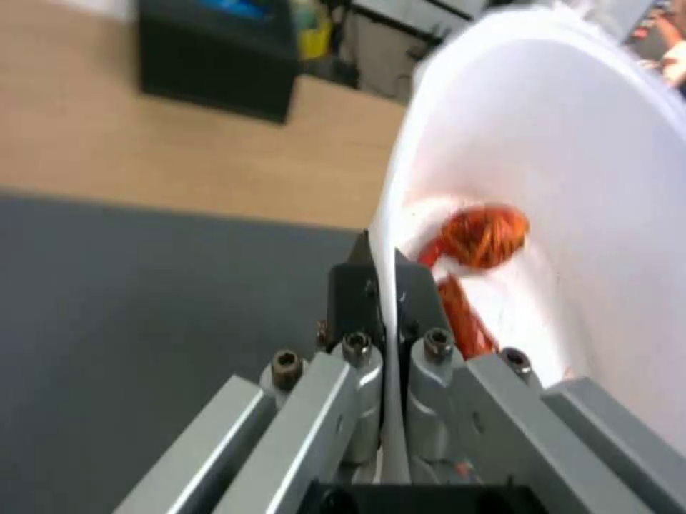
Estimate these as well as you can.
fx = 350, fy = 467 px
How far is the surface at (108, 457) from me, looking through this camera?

Roughly 27.4 cm

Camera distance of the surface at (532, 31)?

Roughly 16.9 cm

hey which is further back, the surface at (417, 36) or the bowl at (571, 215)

The surface at (417, 36)

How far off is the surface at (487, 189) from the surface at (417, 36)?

Roughly 323.7 cm

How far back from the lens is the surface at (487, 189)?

Roughly 22.6 cm

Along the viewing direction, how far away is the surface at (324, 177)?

Roughly 51.8 cm

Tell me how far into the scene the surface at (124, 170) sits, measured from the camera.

Roughly 40.3 cm

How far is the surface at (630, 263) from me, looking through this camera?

Roughly 20.8 cm

